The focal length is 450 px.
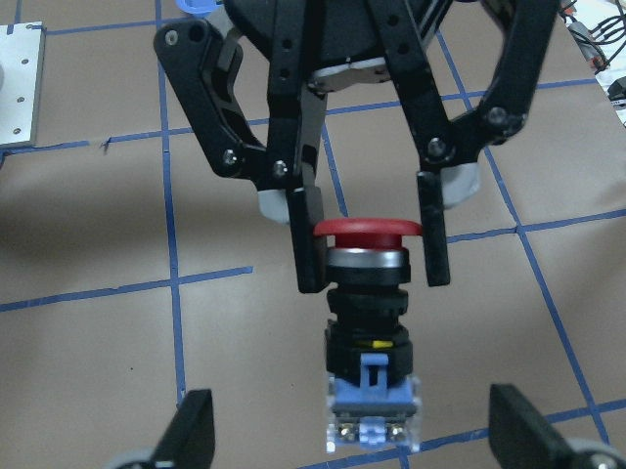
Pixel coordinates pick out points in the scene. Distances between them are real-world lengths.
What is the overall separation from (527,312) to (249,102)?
0.506 m

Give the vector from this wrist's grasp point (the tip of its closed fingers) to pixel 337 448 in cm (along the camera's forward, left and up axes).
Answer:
(35.3, -1.4, -18.5)

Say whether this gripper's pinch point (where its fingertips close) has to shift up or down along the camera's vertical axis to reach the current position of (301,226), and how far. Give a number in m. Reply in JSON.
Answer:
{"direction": "up", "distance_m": 0.061}

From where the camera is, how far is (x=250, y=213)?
0.635m

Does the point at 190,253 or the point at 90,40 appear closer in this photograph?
the point at 190,253

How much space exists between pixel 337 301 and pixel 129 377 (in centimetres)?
46.7

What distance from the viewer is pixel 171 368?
1.788 ft

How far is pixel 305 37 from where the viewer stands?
151 millimetres

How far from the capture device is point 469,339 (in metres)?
0.571

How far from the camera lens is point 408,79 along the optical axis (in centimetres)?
14.1

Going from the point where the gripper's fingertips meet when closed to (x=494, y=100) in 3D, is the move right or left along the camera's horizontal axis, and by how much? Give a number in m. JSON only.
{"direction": "right", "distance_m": 0.043}

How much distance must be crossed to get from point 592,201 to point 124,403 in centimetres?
68.5

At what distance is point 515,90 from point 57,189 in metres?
0.661

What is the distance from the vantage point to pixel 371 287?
15.3 centimetres

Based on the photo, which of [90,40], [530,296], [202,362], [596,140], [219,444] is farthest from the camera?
[90,40]

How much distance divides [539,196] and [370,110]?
283 millimetres

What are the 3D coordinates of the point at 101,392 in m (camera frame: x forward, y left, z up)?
(0.531, 0.250, -0.185)

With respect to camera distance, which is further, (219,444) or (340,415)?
(219,444)

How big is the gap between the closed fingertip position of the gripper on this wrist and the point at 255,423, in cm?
40.4

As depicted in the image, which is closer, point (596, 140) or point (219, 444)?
point (219, 444)

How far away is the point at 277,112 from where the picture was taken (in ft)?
0.516

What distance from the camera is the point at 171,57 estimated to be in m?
0.165

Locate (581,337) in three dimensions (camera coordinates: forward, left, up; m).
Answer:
(0.577, -0.339, -0.131)

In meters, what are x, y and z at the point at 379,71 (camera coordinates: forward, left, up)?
(0.153, -0.022, 0.055)

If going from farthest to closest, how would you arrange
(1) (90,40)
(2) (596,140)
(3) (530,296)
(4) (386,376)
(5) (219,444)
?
(1) (90,40), (2) (596,140), (3) (530,296), (5) (219,444), (4) (386,376)

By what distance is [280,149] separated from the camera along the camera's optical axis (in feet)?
0.524

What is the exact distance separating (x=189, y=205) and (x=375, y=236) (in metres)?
0.523
